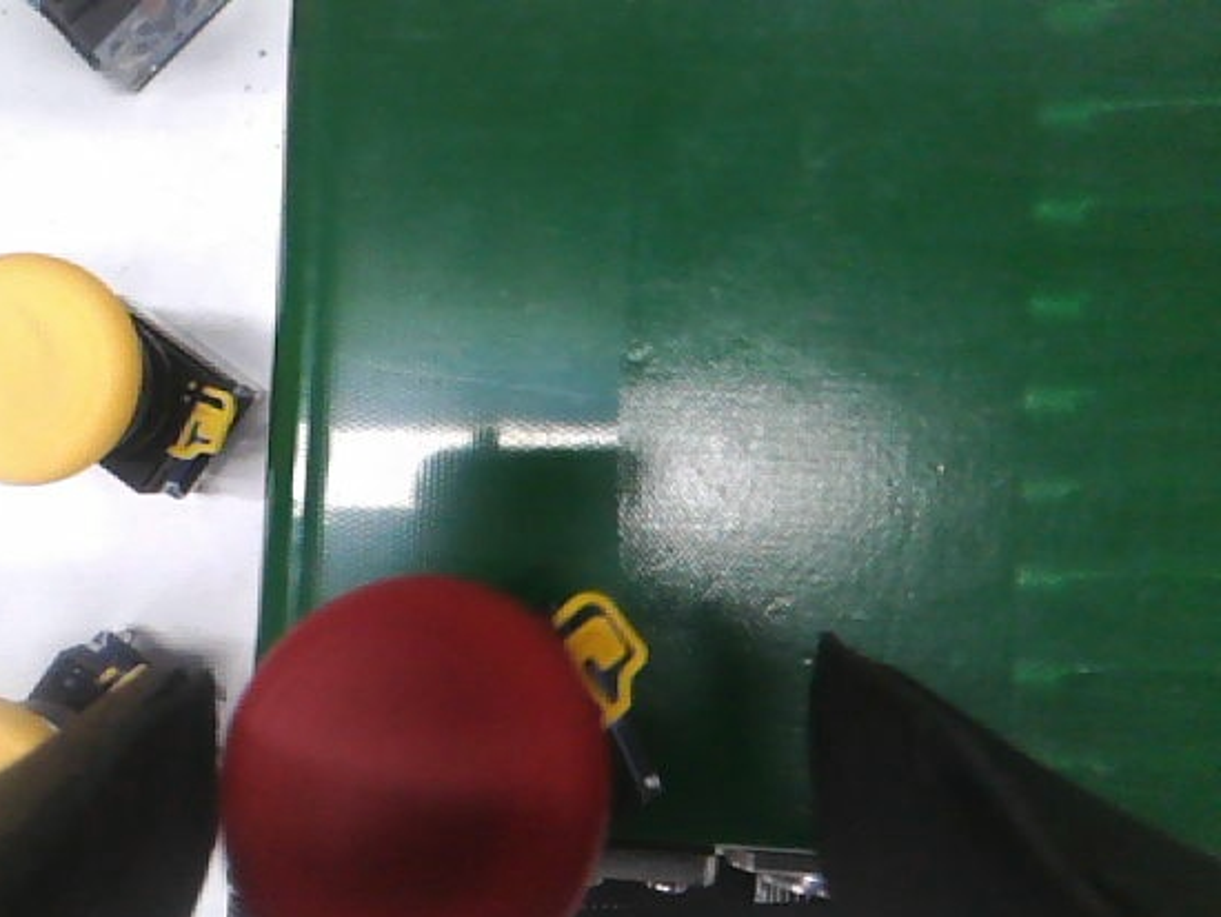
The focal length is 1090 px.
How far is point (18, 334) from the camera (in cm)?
17.9
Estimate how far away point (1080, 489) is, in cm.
17.4
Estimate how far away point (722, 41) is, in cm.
17.7
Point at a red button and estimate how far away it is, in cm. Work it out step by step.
Pixel: (418, 756)
Edges: (223, 791), (609, 791)
Size in pixels = 609 - 223 = 386 px
Actual size ≈ 4.2 cm
Depth = focal length · actual size / size in pixels = 1090 · 4.2 / 386 = 11.9 cm
